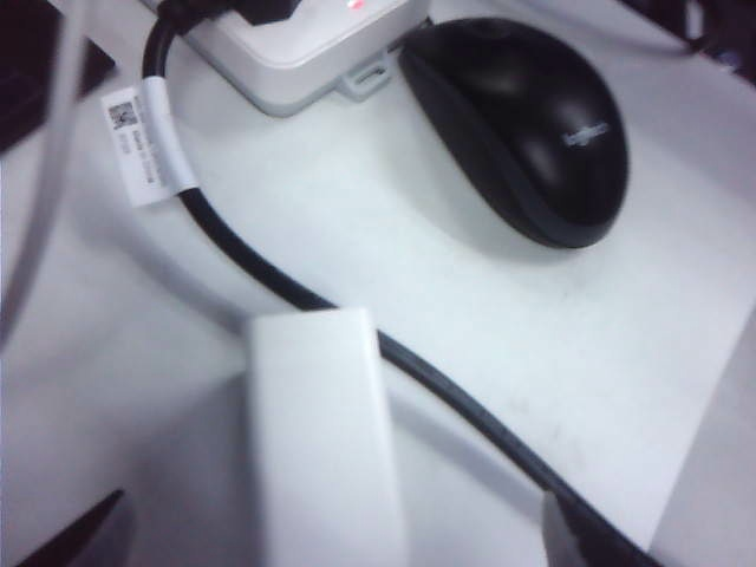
[request] Which direction, left or right, would you tug the mouse to get it farther from the middle of the image?
A: left
B: right
[reply] B
[request] With the camera turned upside down around its lens axis, which side of the power strip would the mouse be on, right or left?
A: right
B: left
[reply] B
